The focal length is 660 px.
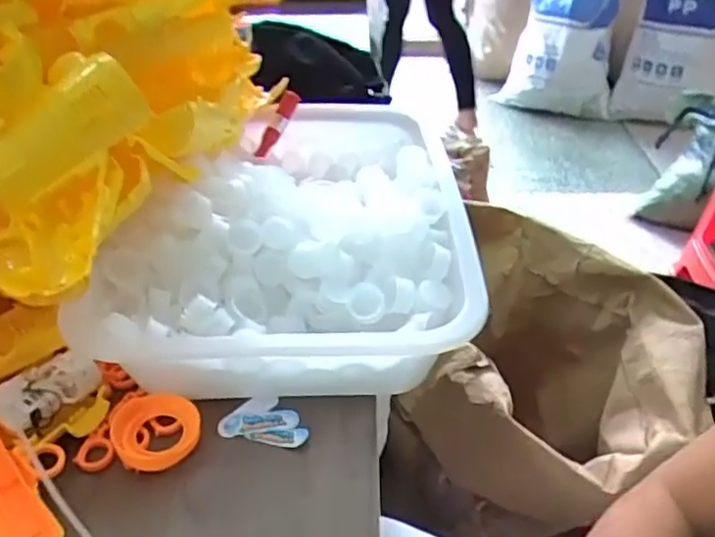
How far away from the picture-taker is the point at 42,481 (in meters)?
0.417

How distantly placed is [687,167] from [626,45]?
0.592 meters

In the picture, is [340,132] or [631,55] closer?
[340,132]

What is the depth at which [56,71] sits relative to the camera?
495mm

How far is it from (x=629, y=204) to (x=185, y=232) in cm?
182.0

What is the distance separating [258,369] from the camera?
45.4 centimetres

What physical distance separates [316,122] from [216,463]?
1.280ft

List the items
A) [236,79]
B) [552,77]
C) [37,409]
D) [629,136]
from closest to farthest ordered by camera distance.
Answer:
1. [37,409]
2. [236,79]
3. [629,136]
4. [552,77]

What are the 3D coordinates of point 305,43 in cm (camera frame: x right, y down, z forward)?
(-7.1, -30.5, 89.1)

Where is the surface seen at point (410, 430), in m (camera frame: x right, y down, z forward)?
(0.062, 0.188, 0.762)

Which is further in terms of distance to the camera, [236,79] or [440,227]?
[236,79]

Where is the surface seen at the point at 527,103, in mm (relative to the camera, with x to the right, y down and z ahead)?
(639, -621, 2466)

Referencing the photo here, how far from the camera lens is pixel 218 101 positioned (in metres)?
0.562

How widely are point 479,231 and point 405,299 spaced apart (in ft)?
1.243

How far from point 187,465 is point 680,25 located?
89.15 inches

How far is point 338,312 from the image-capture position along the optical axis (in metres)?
0.510

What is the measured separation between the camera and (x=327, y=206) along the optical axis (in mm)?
555

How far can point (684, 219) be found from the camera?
6.166 feet

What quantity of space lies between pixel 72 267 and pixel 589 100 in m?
2.163

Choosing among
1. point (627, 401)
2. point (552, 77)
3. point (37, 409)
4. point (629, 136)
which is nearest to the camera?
point (37, 409)

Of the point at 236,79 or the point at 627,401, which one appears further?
the point at 627,401

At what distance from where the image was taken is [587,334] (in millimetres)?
837

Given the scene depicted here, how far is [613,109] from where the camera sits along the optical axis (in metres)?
2.270
